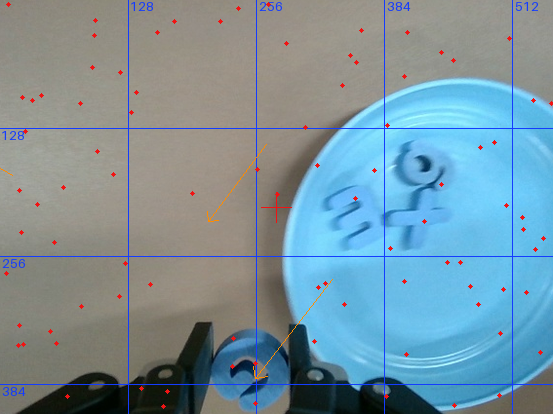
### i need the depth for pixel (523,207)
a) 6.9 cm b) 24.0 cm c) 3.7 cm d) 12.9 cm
b

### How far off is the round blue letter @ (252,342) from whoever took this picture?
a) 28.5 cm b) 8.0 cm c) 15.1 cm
c

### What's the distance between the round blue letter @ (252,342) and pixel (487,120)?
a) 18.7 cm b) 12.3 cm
a

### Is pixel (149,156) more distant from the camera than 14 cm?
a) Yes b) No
a

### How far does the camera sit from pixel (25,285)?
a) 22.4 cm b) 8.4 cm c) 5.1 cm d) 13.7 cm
a

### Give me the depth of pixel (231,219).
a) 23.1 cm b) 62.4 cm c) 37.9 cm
a

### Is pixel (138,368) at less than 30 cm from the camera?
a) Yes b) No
a

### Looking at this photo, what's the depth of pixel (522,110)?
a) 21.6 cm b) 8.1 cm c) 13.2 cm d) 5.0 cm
a

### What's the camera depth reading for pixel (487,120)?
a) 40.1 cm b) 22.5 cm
b

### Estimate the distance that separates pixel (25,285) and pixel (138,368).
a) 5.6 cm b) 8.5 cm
b

